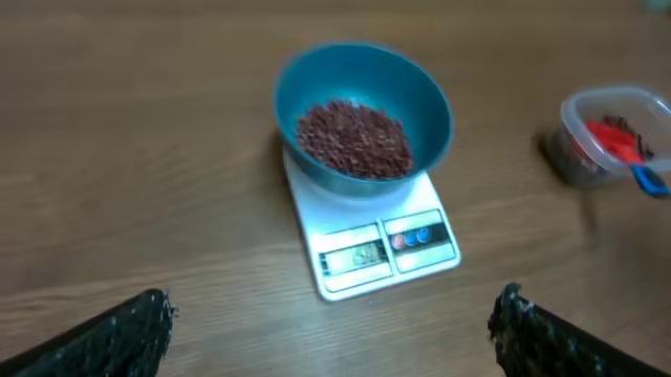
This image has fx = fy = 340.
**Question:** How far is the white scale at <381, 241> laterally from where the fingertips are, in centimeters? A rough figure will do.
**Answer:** From here, 4cm to the right.

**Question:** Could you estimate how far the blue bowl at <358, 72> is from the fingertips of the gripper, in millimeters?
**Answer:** Something like 321mm.

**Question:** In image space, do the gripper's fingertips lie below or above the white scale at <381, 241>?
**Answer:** The gripper's fingertips appear below the white scale at <381, 241> in the shot.

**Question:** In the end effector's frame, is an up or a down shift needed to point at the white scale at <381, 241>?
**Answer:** Go down.

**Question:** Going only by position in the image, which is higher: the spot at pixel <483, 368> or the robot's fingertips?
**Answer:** In the image, the robot's fingertips appear higher than the spot at pixel <483, 368>.

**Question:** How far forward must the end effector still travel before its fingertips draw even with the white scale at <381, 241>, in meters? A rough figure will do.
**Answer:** About 0.21m along the axis.

